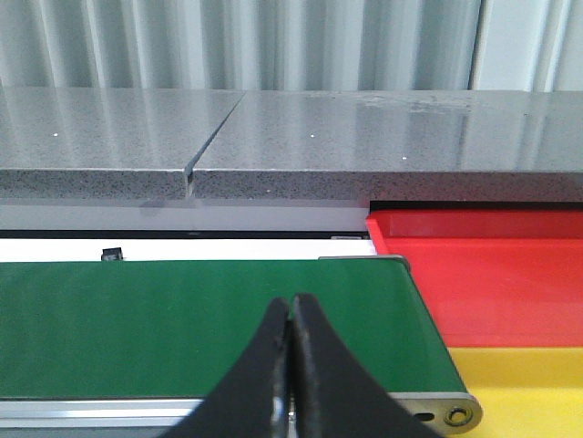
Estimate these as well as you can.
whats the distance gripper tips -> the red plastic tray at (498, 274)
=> 0.439 metres
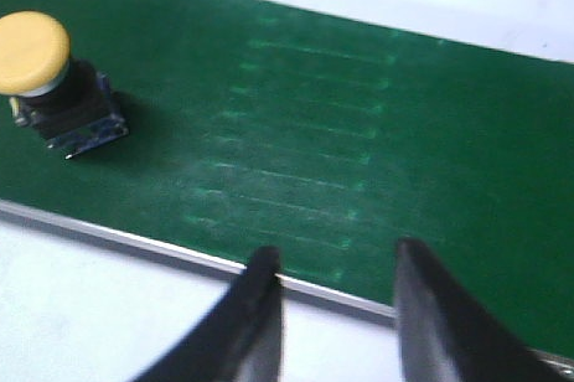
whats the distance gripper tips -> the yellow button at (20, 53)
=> 0.185 metres
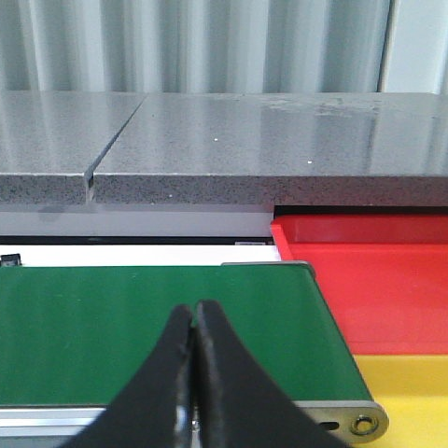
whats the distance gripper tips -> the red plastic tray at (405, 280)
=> 0.438 metres
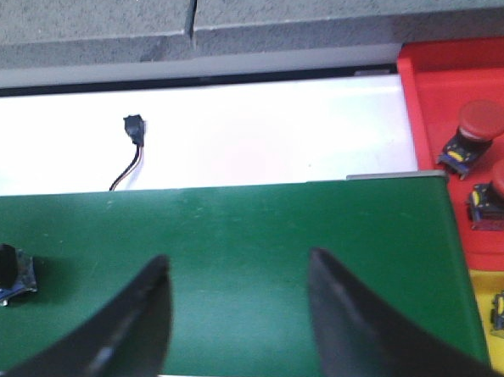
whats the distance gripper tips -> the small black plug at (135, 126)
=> 0.392 metres
